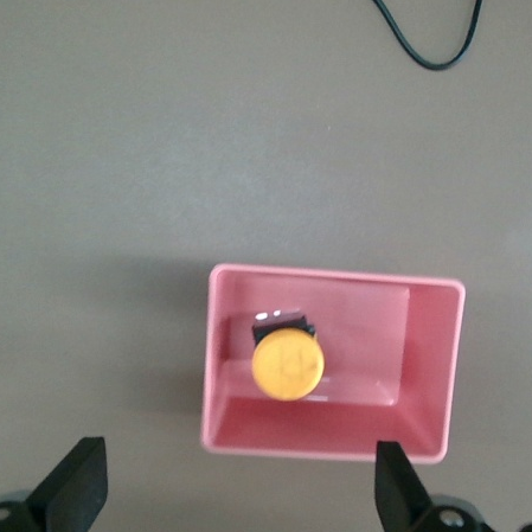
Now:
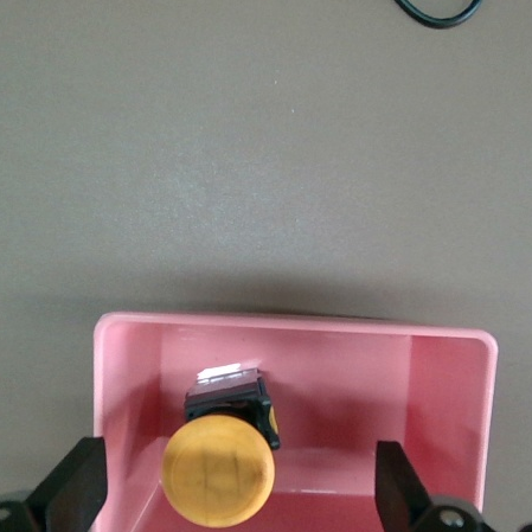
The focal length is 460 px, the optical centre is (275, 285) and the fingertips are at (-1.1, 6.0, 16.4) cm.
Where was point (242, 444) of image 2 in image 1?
[304, 346]
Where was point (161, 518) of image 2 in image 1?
[237, 407]
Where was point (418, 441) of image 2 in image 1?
[411, 365]
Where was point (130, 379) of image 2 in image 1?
[222, 311]
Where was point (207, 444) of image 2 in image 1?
[283, 346]
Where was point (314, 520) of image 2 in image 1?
[338, 414]
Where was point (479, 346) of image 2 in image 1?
[453, 292]
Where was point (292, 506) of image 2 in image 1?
[323, 406]
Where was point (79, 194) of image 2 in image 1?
[174, 185]
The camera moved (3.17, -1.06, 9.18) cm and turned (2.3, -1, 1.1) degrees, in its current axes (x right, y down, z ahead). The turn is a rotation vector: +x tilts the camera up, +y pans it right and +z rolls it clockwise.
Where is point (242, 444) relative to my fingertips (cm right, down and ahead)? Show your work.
Same point in image 1: (304, 346)
Lens distortion: small
With the camera's turn undone = (304, 346) rotated by (-2.3, 1, -1.1) degrees = (314, 364)
Parallax in y = 364 - 444 = -80 px
Pixels from centre = 364 - 285 = 79 px
Depth = (focal length · move down - pixels from centre · move ahead) / parallax = (460 · (-1.06) - 79 · 9.18) / (-80) = (-487.6 - 725.22) / (-80) = -1212.82 / (-80) = 15.2 cm
Right of the camera = (x - centre x) · depth / focal length = (242 - 275) · 15.2 / 460 = -1.1 cm
Down from the camera = (y - centre y) · depth / focal length = (444 - 285) · 15.2 / 460 = 5.3 cm
From the fingertips = (right, down, depth) - fingertips = (-1.1, 5.3, 15.2) - (-1.1, 6.0, 16.4) = (0.0, -0.7, -1.2) cm
Between the fingers? yes
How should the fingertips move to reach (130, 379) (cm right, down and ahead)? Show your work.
Same point in image 1: (222, 311)
Lens distortion: small
With the camera's turn undone = (222, 311) rotated by (-2.3, 1, -1.1) degrees = (231, 330)
Parallax in x = 231 - 130 = 101 px
Pixels from centre = 231 - 275 = -44 px
Depth = (focal length · move right - pixels from centre · move ahead) / parallax = (460 · 3.17 - (-44) · 9.18) / 101 = (1458.2 - (-403.92)) / 101 = 1862.12 / 101 = 18.4 cm
Right of the camera = (x - centre x) · depth / focal length = (130 - 275) · 18.4 / 460 = -5.8 cm
Down from the camera = (y - centre y) · depth / focal length = (379 - 285) · 18.4 / 460 = 3.8 cm
From the fingertips = (right, down, depth) - fingertips = (-5.8, 3.8, 18.4) - (-1.1, 6.0, 16.4) = (-4.7, -2.2, 2.0) cm
Between the fingers? no
